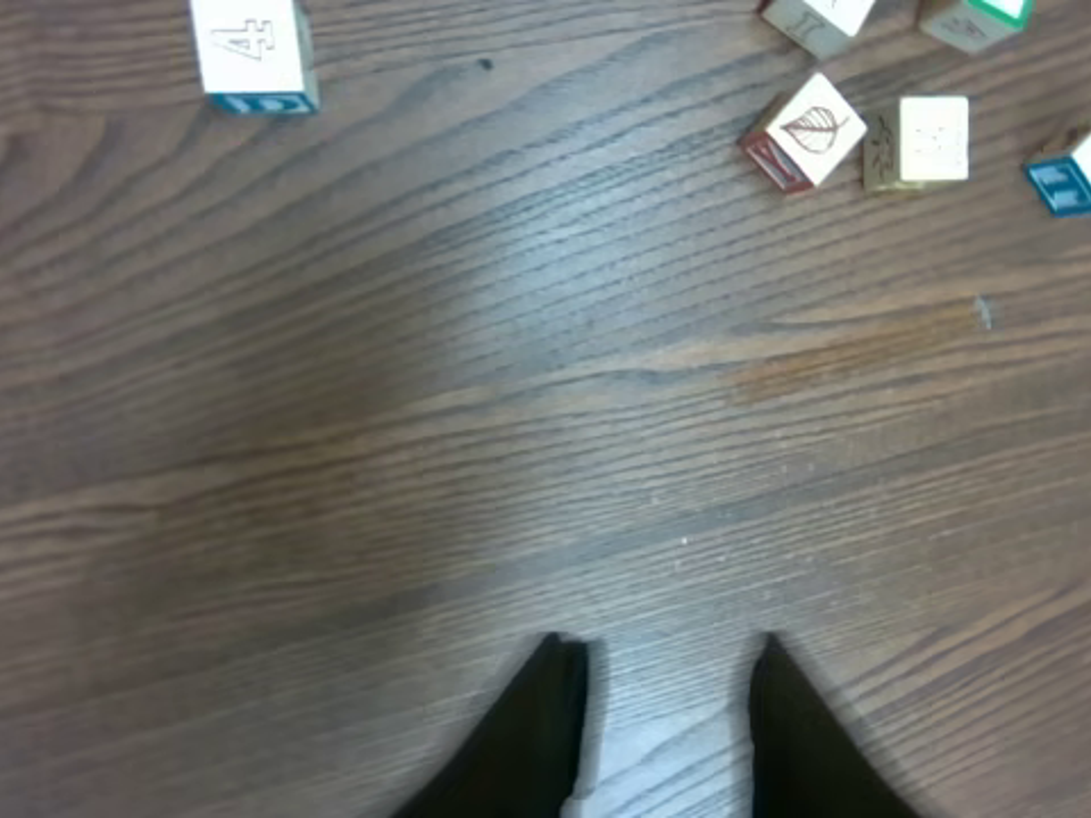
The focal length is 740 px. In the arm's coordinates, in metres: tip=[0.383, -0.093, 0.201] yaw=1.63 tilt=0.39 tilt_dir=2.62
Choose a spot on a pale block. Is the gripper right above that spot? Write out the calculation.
Pale block: pixel (255, 37)
Going straight down, the gripper lands at: (524, 427)
Gap right in the image ≈ -0.085 m
Gap up in the image ≈ 0.131 m
Image right, in the arm's axes = (cos(yaw), sin(yaw)) = (cos(1.63), sin(1.63)) = (-0.059, 0.998)
Image up, in the arm's axes = (-sin(yaw), cos(yaw)) = (-0.998, -0.059)
Move = gap right × image right + gap up × image up = -0.085 × (-0.059, 0.998) + 0.131 × (-0.998, -0.059) = (-0.126, -0.093) m
New position = tip + move = (0.383, -0.093) + (-0.126, -0.093) = (0.257, -0.186) m
Distance to move = √((-0.126)² + (-0.093)²) = 0.157 m
Lined up (within 0.02 m)? 0.157 ≥ 0.02, so no
